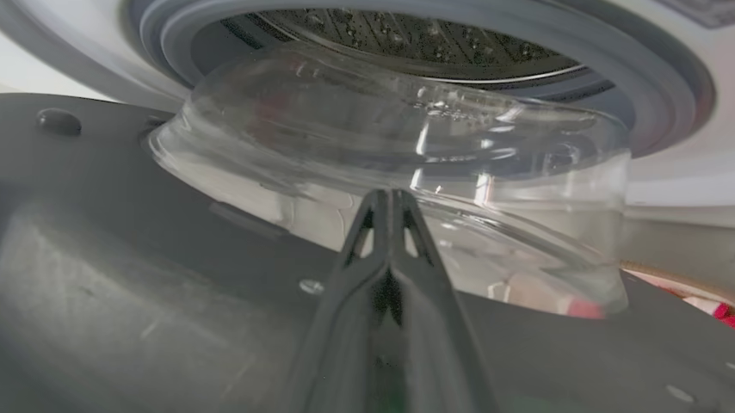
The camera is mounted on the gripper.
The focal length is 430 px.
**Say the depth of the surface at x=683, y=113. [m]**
I'd say 0.200 metres.

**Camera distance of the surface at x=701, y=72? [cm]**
Close to 16.1 centimetres.

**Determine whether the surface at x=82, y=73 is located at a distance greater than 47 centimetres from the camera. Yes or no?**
no

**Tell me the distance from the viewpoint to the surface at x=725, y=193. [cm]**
29.4 centimetres.

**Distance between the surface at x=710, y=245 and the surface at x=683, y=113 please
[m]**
I'd say 0.439 metres.

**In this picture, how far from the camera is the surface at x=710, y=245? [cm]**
52.3 centimetres, roughly.

